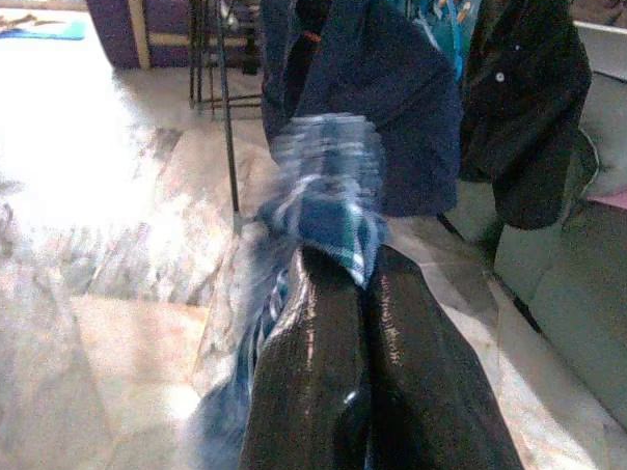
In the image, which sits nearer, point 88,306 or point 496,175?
point 496,175

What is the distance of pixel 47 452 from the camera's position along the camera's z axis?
29.64 inches

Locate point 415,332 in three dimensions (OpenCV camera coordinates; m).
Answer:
(0.015, 0.015, 0.063)

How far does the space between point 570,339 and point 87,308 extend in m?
1.07

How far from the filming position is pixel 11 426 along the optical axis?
0.78m

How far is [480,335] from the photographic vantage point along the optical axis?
1023mm

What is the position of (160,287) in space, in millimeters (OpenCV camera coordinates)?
(-374, 129, 1038)

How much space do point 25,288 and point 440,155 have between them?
97.1 centimetres

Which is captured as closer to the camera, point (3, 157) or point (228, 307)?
point (228, 307)

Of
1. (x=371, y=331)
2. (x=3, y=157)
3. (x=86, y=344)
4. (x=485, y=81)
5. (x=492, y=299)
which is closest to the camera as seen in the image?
(x=371, y=331)

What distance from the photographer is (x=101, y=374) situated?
865 mm

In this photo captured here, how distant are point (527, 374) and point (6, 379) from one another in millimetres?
1104

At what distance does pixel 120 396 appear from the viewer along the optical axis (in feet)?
2.74

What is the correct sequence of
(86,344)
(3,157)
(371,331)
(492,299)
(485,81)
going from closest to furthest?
1. (371,331)
2. (485,81)
3. (86,344)
4. (492,299)
5. (3,157)

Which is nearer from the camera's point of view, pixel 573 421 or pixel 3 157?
pixel 573 421

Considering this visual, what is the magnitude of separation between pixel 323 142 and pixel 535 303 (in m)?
1.02

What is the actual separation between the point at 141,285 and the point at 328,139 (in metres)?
1.03

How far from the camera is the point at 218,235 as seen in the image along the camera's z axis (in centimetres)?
120.4

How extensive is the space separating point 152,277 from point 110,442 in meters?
0.40

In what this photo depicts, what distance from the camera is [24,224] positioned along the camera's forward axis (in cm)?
114.7

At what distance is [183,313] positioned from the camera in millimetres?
991

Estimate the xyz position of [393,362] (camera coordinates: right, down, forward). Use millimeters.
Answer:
(12, 18, 60)

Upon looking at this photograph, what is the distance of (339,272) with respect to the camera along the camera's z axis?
7.2 centimetres
